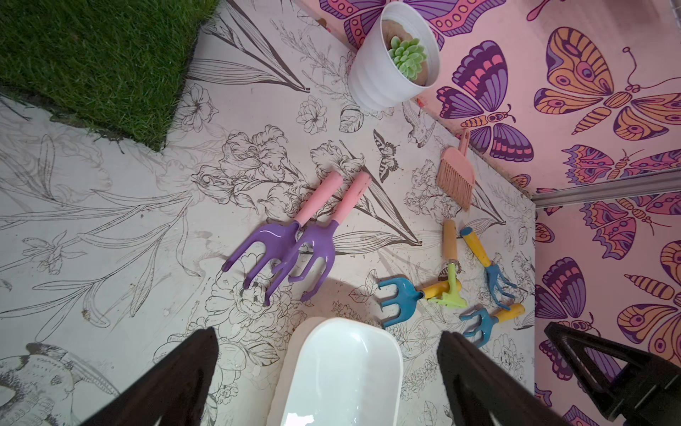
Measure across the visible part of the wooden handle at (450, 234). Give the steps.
Real size ≈ 7.9 cm
Endpoints: (450, 219), (450, 260)
Size in the image = 260 - 219 = 41 px
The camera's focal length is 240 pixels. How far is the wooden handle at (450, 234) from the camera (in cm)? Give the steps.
Distance from the camera = focal length · real size / size in the image = 240 · 7.9 / 41 = 46.2 cm
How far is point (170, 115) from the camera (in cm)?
29.2
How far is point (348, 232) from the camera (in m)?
0.397
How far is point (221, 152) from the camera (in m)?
0.323
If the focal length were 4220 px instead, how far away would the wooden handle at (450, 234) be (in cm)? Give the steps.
Distance from the camera = focal length · real size / size in the image = 4220 · 7.9 / 41 = 813.1 cm
